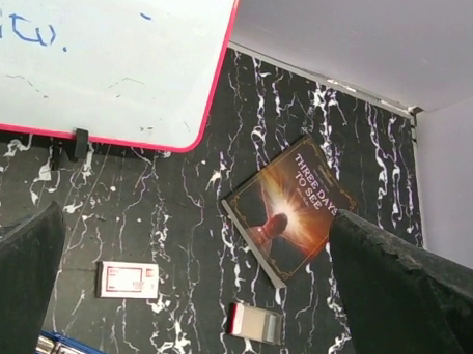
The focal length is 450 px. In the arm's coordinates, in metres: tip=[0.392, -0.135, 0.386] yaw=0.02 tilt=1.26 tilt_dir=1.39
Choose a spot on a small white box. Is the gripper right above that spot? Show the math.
Small white box: pixel (127, 279)
Where the gripper would land: (1, 278)
Offset right in the picture ~ 0.129 m
Offset up in the picture ~ 0.003 m
Picture right, in the arm's axes = (cos(yaw), sin(yaw)) = (cos(0.02), sin(0.02)) = (1.000, 0.020)
Picture up, in the arm's axes = (-sin(yaw), cos(yaw)) = (-0.020, 1.000)
Move = offset right * picture right + offset up * picture up = 0.129 * (1.000, 0.020) + 0.003 * (-0.020, 1.000) = (0.129, 0.006) m
Target = tip + move = (0.392, -0.135) + (0.129, 0.006) = (0.521, -0.129) m
Length of the move = sqrt(0.129**2 + 0.006**2) = 0.129 m
Lined up (within 0.02 m)? 0.129 >= 0.02, so no
